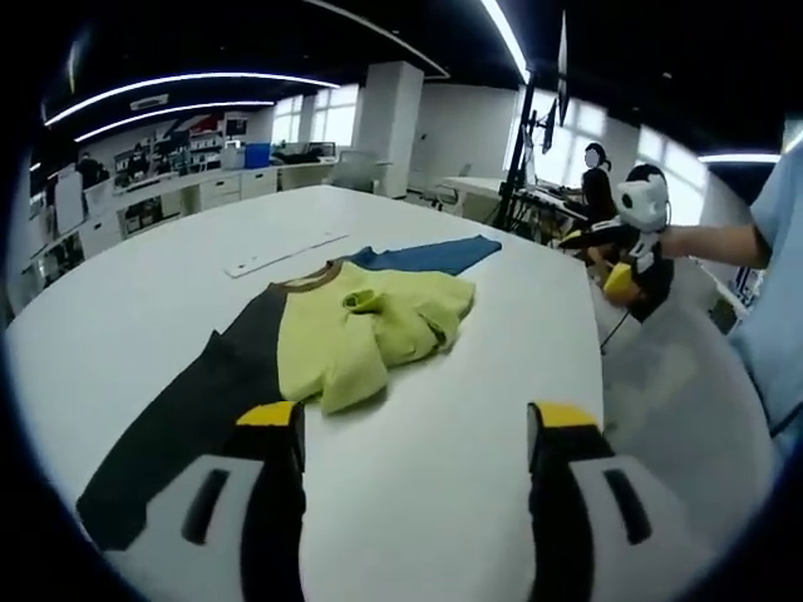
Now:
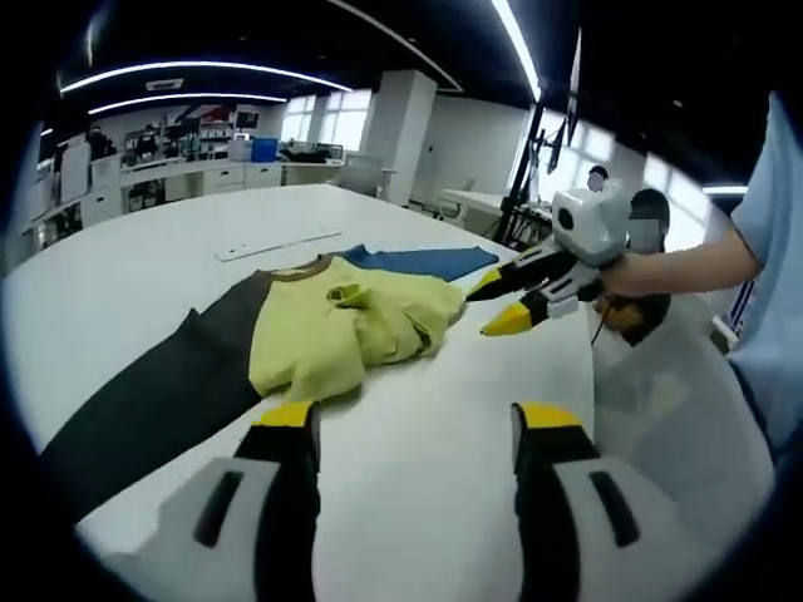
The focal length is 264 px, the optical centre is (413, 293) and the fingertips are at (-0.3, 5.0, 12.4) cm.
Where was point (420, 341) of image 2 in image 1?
[435, 338]
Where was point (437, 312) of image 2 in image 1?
[447, 308]
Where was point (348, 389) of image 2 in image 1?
[374, 392]
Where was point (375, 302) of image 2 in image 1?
[389, 305]
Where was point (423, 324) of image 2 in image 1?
[436, 321]
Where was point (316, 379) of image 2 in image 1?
[344, 385]
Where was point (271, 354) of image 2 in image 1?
[297, 366]
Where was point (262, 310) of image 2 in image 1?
[282, 324]
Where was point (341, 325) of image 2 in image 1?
[360, 331]
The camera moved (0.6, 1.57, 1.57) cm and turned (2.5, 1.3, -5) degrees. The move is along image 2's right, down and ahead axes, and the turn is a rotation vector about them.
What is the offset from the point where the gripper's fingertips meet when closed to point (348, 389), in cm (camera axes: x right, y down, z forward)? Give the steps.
In image 1: (374, 392)
Lens distortion: too large to triangulate
Depth by eye: about 21.0 cm
Right of the camera: about -5.6 cm
Down from the camera: about 8.2 cm
From the fingertips = (right, down, depth) - fingertips = (-5.6, 8.2, 21.0) - (-0.3, 5.0, 12.4) = (-5.3, 3.2, 8.6) cm
Between the fingers? no
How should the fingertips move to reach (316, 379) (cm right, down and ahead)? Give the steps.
In image 1: (344, 385)
Lens distortion: small
With the camera's turn undone = (344, 385) rotated by (-2.5, -1.3, 5) degrees = (328, 392)
Disparity in y = 392 - 379 = 13 px
Pixels from centre = 392 - 293 = 99 px
Depth = (focal length * move down - pixels from centre * move ahead) / disparity = (264 * 1.57 - 99 * 1.57) / 13 = (414.48 - 155.43) / 13 = 259.05 / 13 = 19.9 cm
Right of the camera: about -7.9 cm
Down from the camera: about 7.1 cm
From the fingertips = (right, down, depth) - fingertips = (-7.9, 7.1, 19.9) - (-0.3, 5.0, 12.4) = (-7.6, 2.1, 7.5) cm
Between the fingers? no
